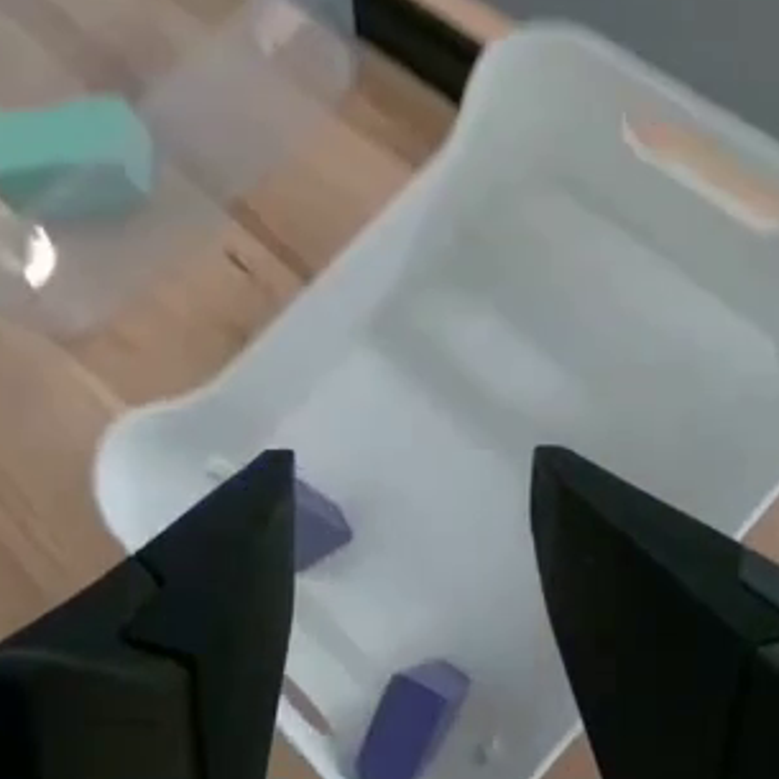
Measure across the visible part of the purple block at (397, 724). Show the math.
Physical size ≈ 1.6 cm
Endpoints: (375, 713), (437, 744)
Apparent size = √((437 − 375)² + (744 − 713)²) = 69 px
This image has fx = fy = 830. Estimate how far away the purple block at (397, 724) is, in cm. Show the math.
Distance from the camera = focal length × physical size ÷ apparent size = 830 × 1.6 ÷ 69 = 19.2 cm
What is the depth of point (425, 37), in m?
0.341
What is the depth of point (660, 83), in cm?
23.5
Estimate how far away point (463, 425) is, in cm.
29.1
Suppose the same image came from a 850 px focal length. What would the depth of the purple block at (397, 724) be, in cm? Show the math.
Distance from the camera = focal length × physical size ÷ apparent size = 850 × 1.6 ÷ 69 = 19.7 cm
